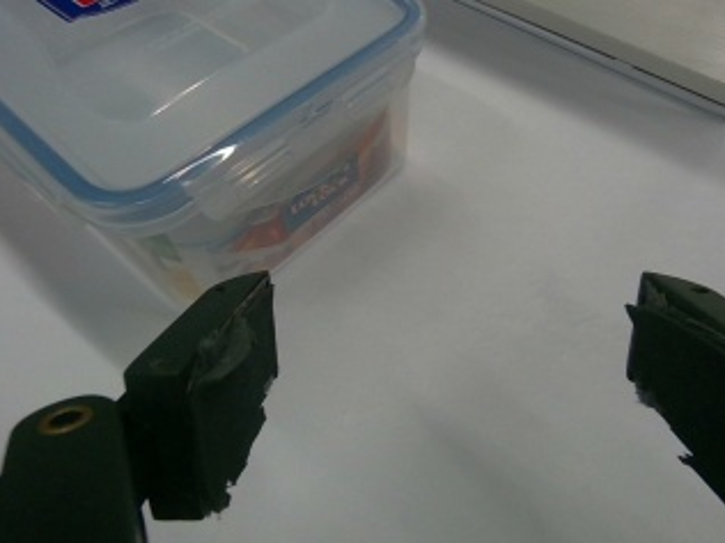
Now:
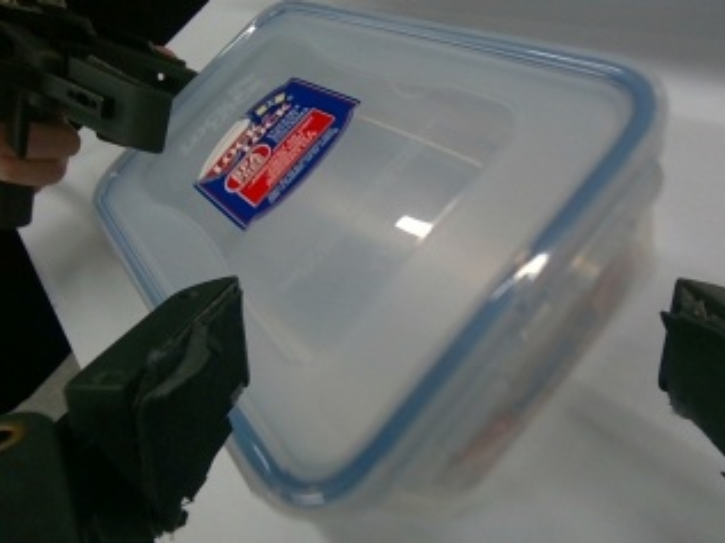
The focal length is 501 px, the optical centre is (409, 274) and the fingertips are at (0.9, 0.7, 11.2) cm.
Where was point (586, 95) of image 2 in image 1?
[376, 3]
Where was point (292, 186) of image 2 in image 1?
[120, 4]
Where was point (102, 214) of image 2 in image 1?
out of view
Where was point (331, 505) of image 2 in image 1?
[122, 208]
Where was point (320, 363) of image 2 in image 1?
[128, 127]
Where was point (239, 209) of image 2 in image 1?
[65, 7]
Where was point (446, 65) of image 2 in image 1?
out of view
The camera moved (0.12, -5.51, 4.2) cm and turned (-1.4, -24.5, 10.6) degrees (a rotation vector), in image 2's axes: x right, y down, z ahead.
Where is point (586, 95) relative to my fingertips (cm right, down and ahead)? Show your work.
Same point in image 1: (376, 3)
Lens distortion: small
Corrected for the turn = (376, 3) rotated by (1.4, 24.5, -10.6) degrees = (542, -35)
Shift in y = -35 - 95 = -130 px
Pixels from centre = -35 - 274 = -309 px
Depth = (focal length * move down - pixels from centre * move ahead) / shift = (501 * (-5.51) - (-309) * 4.2) / (-130) = (-2760.51 - (-1297.8)) / (-130) = -1462.71 / (-130) = 11.3 cm
Right of the camera = (x - centre x) * depth / focal length = (586 - 409) * 11.3 / 501 = 4.0 cm
Down from the camera = (y - centre y) * depth / focal length = (95 - 274) * 11.3 / 501 = -4.0 cm
From the fingertips = (right, down, depth) - fingertips = (4.0, -4.0, 11.3) - (0.9, 0.7, 11.2) = (3.1, -4.7, 0.1) cm
Would closing now pinch that exact spot? no
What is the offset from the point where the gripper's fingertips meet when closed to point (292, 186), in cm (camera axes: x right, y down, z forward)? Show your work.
Same point in image 1: (120, 4)
Lens distortion: small
Corrected for the turn = (120, 4) rotated by (1.4, 24.5, -10.6) degrees = (321, 61)
Shift in y = 61 - 186 = -125 px
Pixels from centre = 61 - 274 = -213 px
Depth = (focal length * move down - pixels from centre * move ahead) / shift = (501 * (-5.51) - (-213) * 4.2) / (-125) = (-2760.51 - (-894.6)) / (-125) = -1865.91 / (-125) = 14.9 cm
Right of the camera = (x - centre x) * depth / focal length = (292 - 409) * 14.9 / 501 = -3.5 cm
Down from the camera = (y - centre y) * depth / focal length = (186 - 274) * 14.9 / 501 = -2.6 cm
From the fingertips = (right, down, depth) - fingertips = (-3.5, -2.6, 14.9) - (0.9, 0.7, 11.2) = (-4.4, -3.3, 3.7) cm
Would closing now pinch that exact spot? no
